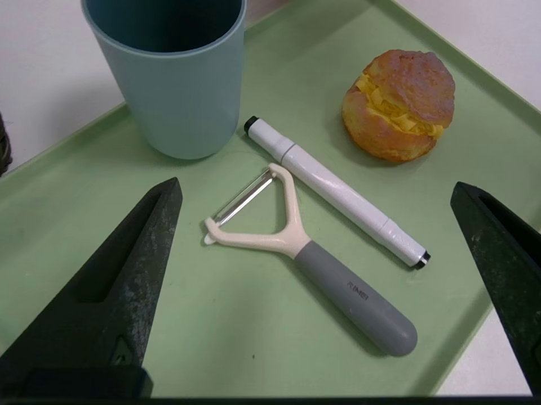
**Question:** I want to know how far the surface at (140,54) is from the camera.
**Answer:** 163 mm

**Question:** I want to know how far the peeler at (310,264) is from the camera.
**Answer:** 218 mm

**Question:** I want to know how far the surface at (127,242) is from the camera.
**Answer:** 93 mm

